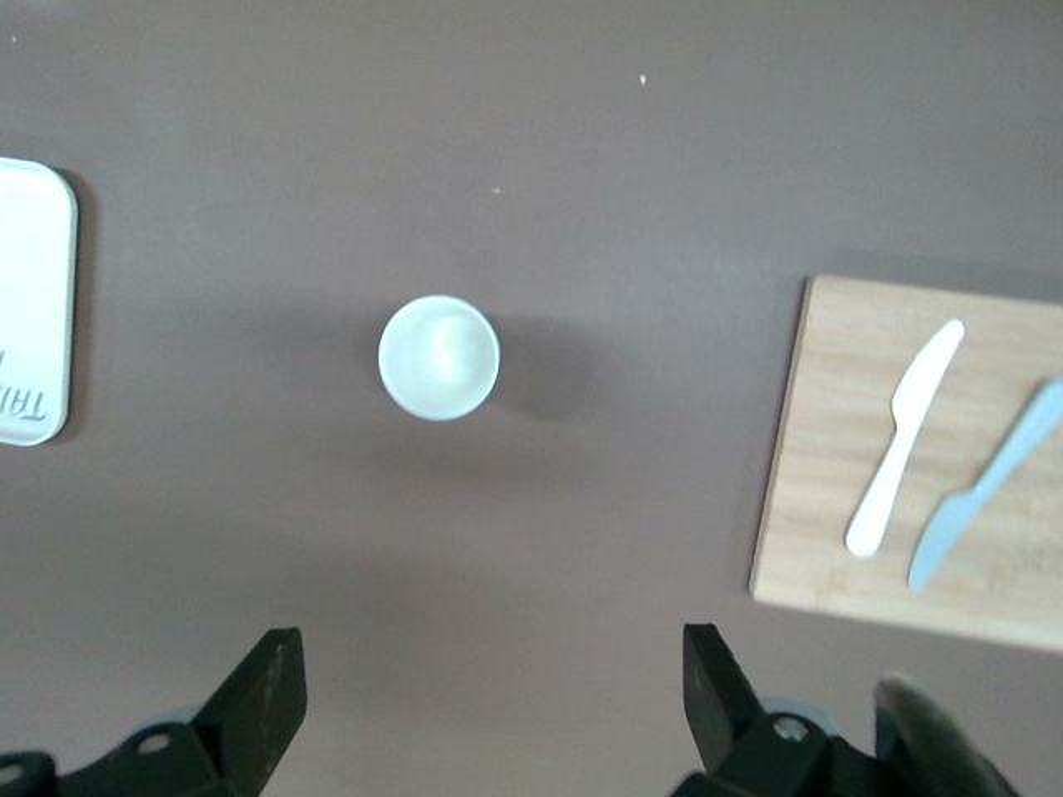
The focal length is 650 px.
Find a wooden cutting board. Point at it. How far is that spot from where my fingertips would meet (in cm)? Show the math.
Where the fingertips would meet: pixel (493, 635), depth ≈ 16.4 cm
Wooden cutting board: pixel (832, 500), depth ≈ 45.7 cm
Ahead = object depth − fingertip depth = 45.7 − 16.4 = 29.3 cm
Right of the fingertips ≈ 22.3 cm
Down from the fingertips ≈ 1.1 cm
Total distance = √(ahead² + right² + down²) = √(29.3² + 22.3² + 1.1²) = 36.8 cm
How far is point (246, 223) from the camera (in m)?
0.48
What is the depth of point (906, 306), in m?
0.44
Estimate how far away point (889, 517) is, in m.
0.45
